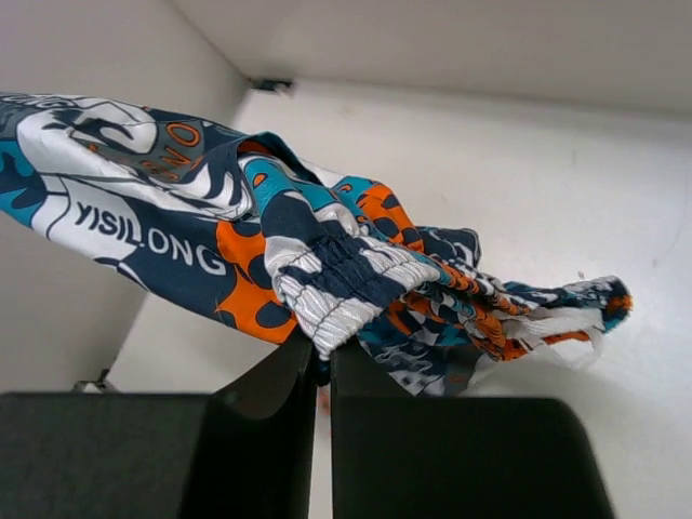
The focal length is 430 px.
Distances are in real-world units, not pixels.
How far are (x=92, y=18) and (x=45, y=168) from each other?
0.66m

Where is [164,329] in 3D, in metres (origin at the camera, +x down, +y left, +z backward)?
(0.121, 0.349, -0.811)

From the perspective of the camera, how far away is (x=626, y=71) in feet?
1.51

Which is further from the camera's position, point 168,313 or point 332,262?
point 168,313

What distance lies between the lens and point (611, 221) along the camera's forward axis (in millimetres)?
503

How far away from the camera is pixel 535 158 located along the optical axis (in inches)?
22.43

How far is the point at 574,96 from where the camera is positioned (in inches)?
21.09

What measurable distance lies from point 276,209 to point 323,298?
38 millimetres

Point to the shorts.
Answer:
[163,216]

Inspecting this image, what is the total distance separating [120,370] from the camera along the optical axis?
0.83 meters

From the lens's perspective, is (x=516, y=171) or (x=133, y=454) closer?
(x=133, y=454)

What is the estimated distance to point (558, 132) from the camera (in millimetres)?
565

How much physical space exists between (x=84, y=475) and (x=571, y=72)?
0.60 meters

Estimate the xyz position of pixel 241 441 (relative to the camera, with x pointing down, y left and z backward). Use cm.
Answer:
(1.8, 1.1, -4.3)

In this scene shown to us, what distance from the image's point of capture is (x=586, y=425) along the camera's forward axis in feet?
1.49

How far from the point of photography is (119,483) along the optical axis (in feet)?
0.10

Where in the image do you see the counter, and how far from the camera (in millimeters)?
(519, 151), 583 millimeters

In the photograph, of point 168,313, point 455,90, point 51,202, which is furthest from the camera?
point 168,313

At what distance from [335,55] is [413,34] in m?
0.17
